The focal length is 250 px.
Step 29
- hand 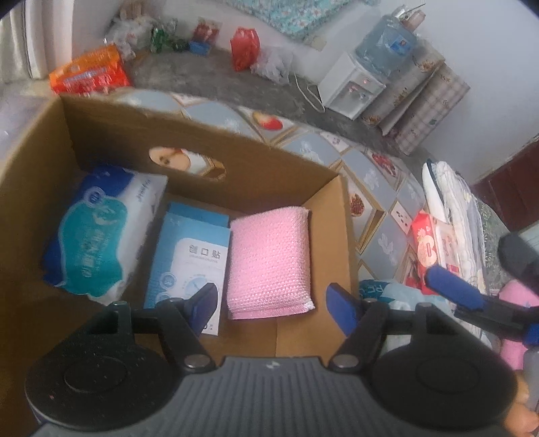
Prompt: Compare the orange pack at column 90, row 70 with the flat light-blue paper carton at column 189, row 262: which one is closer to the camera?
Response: flat light-blue paper carton

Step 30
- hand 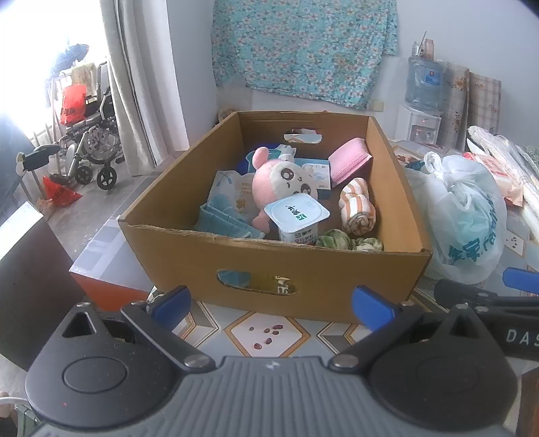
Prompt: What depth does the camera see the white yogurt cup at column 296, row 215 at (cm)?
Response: 29.5

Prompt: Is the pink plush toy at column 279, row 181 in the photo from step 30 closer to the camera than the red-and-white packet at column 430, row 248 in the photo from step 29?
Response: Yes

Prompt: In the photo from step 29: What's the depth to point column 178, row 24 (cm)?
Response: 109.6

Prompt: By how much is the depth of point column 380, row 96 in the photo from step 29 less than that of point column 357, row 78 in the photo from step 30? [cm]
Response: 21.6

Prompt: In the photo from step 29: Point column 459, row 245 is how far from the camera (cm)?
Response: 41.7

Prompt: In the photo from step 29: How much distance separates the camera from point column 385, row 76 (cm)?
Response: 119.3

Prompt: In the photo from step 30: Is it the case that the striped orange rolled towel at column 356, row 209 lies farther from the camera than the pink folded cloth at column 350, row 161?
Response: No

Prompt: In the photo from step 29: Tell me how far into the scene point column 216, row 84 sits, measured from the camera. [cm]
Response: 116.5

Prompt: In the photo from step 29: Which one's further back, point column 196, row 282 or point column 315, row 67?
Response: point column 315, row 67

